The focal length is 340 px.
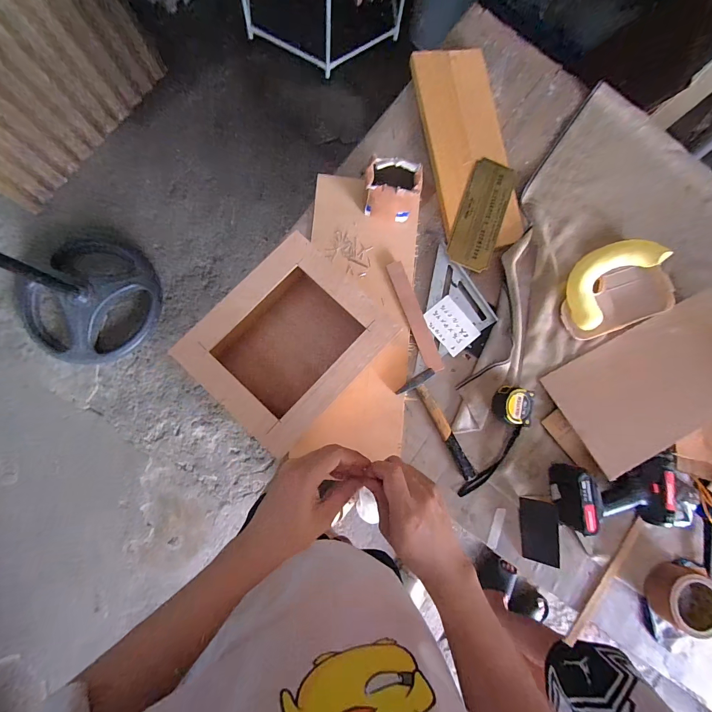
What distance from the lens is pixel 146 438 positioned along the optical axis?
1.261 m

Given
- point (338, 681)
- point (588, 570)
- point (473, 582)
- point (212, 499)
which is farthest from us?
point (212, 499)

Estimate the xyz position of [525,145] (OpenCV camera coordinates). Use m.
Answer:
(0.349, -0.435, 0.703)

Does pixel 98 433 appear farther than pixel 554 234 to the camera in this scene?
Yes

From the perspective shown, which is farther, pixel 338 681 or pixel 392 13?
pixel 392 13

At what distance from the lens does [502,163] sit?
2.163 feet

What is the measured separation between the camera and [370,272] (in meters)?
0.634

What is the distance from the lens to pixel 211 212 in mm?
1368

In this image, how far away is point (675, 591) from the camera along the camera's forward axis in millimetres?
582

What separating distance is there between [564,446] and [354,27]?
1803mm

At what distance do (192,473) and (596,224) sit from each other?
4.628 ft

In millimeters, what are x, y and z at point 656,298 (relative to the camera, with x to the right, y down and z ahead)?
(583, -111, 661)

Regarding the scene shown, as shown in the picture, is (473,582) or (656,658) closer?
(473,582)

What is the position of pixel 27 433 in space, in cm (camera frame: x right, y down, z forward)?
(-118.1, 27.9, 122.6)

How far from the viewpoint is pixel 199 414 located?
4.221 ft

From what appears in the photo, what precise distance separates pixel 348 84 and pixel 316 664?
6.613 ft

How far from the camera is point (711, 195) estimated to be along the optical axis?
0.707 metres

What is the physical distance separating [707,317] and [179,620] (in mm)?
960

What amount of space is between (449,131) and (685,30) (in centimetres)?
76.9

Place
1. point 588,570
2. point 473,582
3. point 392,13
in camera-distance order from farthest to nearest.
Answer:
point 392,13
point 588,570
point 473,582

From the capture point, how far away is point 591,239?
0.686m

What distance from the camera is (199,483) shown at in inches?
49.08

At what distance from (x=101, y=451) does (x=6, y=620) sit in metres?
0.660
